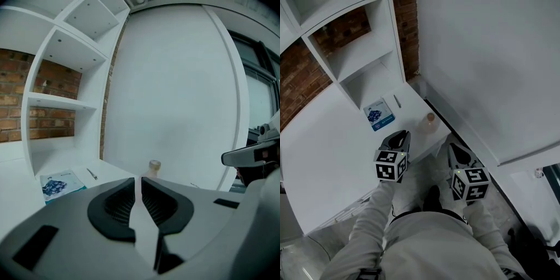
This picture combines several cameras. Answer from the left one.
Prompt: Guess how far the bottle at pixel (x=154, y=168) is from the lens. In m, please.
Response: approximately 0.203 m

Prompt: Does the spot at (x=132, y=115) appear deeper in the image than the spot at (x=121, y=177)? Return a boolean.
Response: true

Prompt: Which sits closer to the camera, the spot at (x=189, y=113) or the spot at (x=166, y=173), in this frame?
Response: the spot at (x=189, y=113)

